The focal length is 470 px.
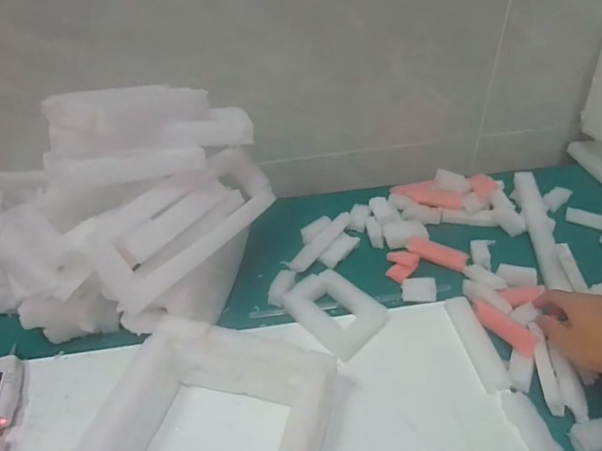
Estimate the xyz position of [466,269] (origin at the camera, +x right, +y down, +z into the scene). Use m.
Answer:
(0.231, 0.061, 0.651)

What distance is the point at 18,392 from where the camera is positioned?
52.6cm

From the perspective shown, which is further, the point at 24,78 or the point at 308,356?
the point at 24,78

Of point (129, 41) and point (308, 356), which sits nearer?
point (308, 356)

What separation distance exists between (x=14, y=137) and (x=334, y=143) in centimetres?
48.3

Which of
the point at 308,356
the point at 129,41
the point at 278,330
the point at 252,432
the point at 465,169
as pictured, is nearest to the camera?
the point at 308,356

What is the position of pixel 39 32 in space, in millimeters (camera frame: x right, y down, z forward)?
(-336, -249, 629)

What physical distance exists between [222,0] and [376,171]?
37.4 cm

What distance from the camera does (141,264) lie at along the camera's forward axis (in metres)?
0.493

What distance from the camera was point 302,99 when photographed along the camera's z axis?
0.775m

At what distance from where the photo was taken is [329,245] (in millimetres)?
679

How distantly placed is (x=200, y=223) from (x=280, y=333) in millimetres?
163

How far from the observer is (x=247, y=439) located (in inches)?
19.16

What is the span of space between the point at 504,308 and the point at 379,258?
19.0cm

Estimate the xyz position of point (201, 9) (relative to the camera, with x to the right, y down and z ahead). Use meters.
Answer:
(-0.134, -0.292, 0.649)

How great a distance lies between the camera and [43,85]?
2.209ft

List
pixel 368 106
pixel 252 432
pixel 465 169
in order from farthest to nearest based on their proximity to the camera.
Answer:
pixel 465 169, pixel 368 106, pixel 252 432

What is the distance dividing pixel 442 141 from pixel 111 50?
546mm

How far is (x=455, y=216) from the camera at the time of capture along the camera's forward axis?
2.395ft

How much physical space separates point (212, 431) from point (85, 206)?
0.900 ft

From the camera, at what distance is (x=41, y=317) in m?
0.575

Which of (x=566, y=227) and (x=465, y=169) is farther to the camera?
(x=465, y=169)

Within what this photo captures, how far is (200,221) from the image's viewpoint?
1.818 ft
